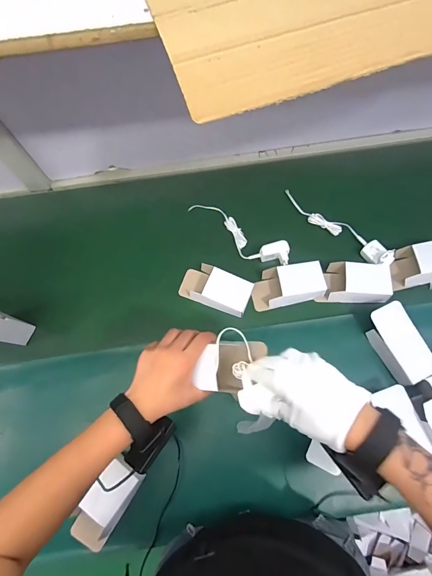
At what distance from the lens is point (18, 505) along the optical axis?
13.18 inches

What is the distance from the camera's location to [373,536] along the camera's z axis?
92.5 centimetres

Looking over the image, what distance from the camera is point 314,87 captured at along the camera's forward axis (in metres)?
0.292

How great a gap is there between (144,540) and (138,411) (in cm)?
33.9

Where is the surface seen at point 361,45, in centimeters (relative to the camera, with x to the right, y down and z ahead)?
(13.2, -21.9, 29.6)

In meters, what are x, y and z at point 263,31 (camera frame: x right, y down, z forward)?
(0.043, -0.236, 0.302)

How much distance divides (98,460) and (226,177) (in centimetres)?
63.7

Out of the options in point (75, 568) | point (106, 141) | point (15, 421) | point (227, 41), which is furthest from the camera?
point (106, 141)

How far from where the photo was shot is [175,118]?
74.8 cm

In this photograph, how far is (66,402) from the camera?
69.3 cm

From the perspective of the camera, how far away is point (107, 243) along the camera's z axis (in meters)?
0.759

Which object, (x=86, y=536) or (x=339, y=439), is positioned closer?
(x=339, y=439)

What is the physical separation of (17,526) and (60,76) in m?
0.684

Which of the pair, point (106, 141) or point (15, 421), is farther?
point (106, 141)

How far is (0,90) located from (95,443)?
0.594 m

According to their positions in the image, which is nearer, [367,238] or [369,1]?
[369,1]

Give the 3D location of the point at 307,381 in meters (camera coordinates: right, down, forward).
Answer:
(0.100, 0.101, 0.356)

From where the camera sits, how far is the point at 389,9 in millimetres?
307

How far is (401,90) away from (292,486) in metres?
1.084

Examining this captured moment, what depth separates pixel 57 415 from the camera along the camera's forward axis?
0.683 m

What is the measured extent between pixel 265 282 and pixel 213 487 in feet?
1.322

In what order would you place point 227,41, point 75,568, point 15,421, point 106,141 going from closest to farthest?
point 227,41 → point 75,568 → point 15,421 → point 106,141

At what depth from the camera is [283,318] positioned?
0.692 metres
